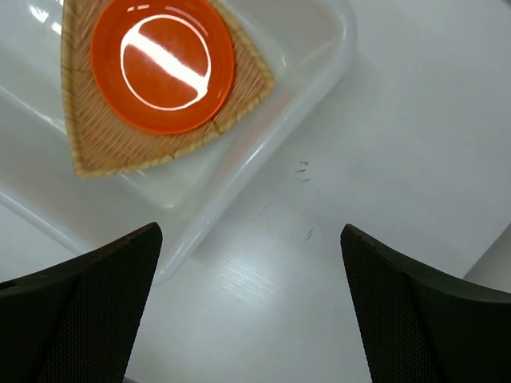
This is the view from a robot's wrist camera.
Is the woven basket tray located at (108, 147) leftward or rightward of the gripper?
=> left
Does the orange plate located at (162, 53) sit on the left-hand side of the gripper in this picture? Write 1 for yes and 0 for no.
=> 1
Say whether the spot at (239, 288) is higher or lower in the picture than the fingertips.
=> lower
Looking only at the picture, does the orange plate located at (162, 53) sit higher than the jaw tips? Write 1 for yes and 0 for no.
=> 1
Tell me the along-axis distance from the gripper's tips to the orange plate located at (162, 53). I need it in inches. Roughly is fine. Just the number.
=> 10
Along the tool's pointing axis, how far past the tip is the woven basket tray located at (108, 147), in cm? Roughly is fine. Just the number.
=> 17
